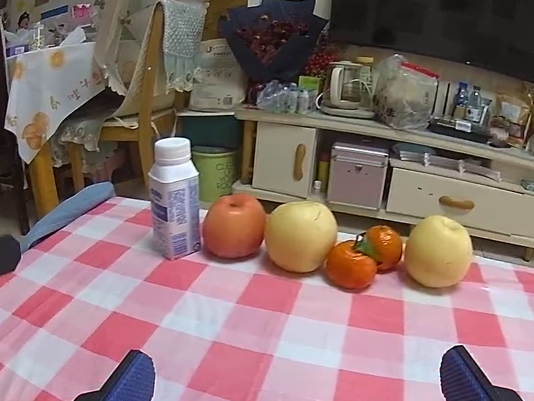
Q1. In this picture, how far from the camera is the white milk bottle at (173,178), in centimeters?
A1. About 37.1 cm.

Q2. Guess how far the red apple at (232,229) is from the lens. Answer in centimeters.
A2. About 40.4 cm.

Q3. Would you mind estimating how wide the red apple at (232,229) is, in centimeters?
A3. About 7.1 cm.

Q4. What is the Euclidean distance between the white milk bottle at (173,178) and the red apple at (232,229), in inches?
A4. About 3.4 in.

